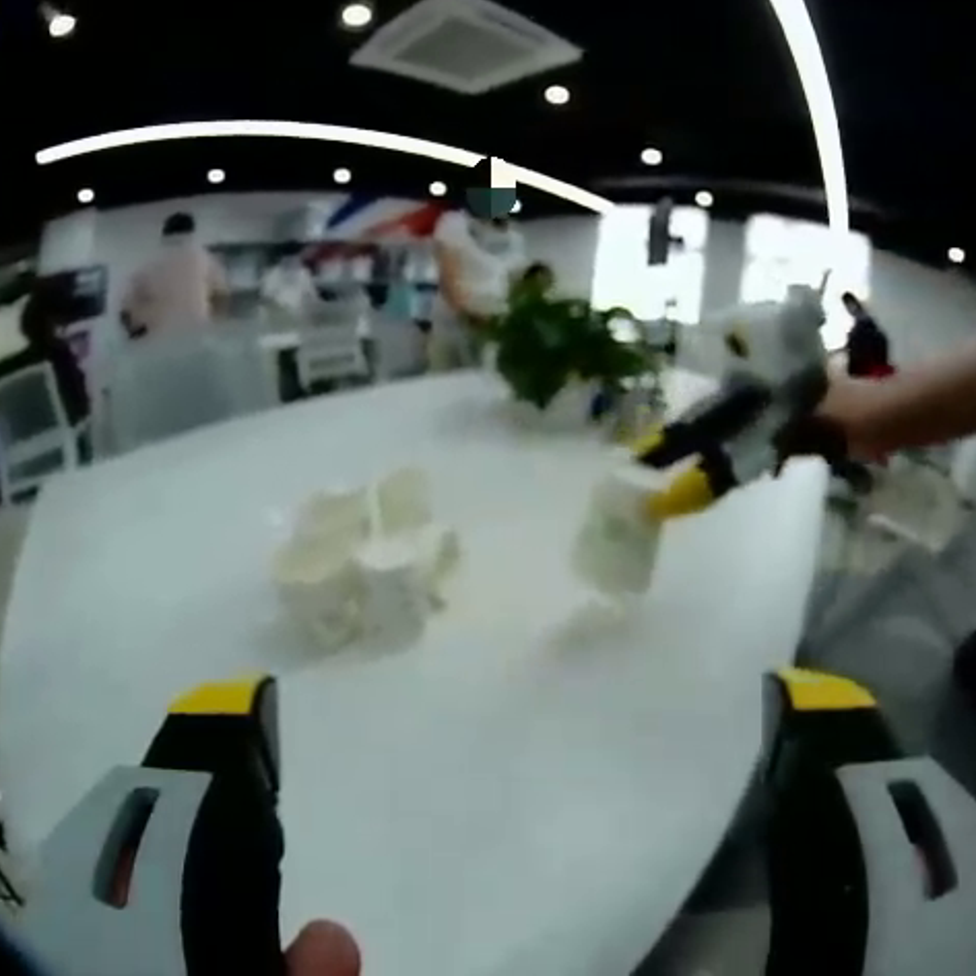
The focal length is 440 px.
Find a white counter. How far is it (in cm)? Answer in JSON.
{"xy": [485, 791], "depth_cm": 24.3}
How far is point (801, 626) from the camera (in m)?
0.389
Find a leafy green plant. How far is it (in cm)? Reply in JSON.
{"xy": [564, 347], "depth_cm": 80.7}
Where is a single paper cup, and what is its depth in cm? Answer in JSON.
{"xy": [617, 539], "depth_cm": 30.6}
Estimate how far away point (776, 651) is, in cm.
35.8
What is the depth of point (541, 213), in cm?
545.1
